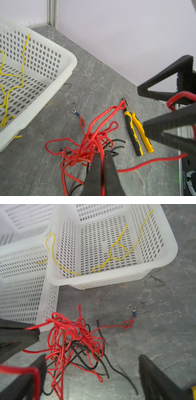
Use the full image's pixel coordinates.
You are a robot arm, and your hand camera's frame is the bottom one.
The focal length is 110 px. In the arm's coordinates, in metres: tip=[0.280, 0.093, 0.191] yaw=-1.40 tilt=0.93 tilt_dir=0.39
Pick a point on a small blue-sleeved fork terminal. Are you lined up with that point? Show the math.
Small blue-sleeved fork terminal: at (134, 312)
Spot straight below the gripper: (114, 355)
Error right in the image ≈ 0.058 m
Error up in the image ≈ 0.088 m
Image right, in the arm's axes = (cos(yaw), sin(yaw)) = (cos(-1.40), sin(-1.40)) = (0.170, -0.985)
Image up, in the arm's axes = (-sin(yaw), cos(yaw)) = (0.985, 0.170)
Move = error right × image right + error up × image up = 0.058 × (0.170, -0.985) + 0.088 × (0.985, 0.170) = (0.097, -0.042) m
Goal = tip + move = (0.280, 0.093) + (0.097, -0.042) = (0.377, 0.051) m
Length of the move = √(0.097² + (-0.042)²) = 0.106 m
Lined up (within 0.02 m)? 0.106 ≥ 0.02, so no
